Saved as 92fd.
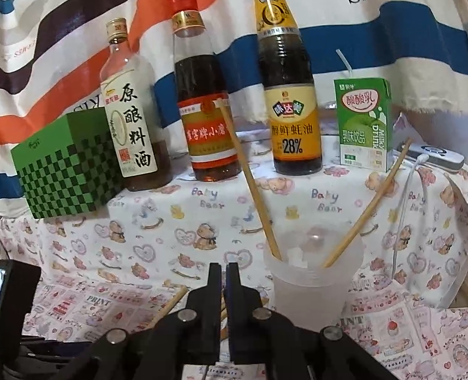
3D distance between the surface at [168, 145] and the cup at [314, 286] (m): 0.260
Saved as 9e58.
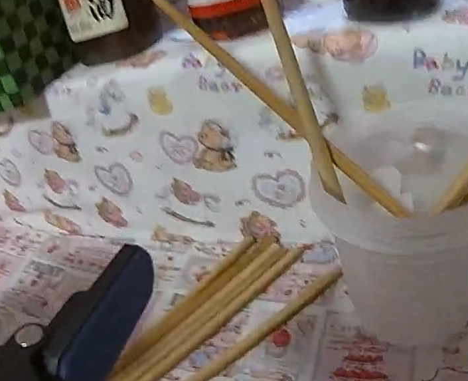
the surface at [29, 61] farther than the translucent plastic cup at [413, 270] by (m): 0.113
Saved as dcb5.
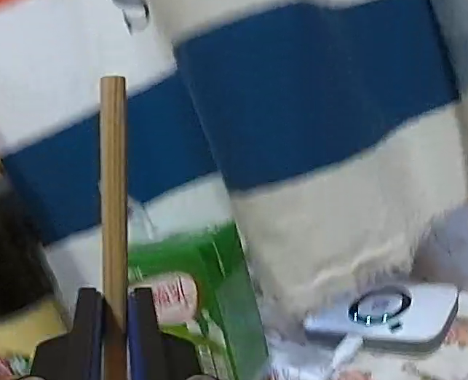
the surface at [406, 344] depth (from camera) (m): 0.233
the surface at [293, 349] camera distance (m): 0.269
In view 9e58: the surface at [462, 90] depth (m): 0.184
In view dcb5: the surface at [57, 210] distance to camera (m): 0.243
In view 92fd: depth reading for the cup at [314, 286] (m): 0.164
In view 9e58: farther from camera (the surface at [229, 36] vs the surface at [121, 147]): surface at [121, 147]
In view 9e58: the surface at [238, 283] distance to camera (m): 0.271
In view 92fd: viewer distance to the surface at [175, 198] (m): 0.260
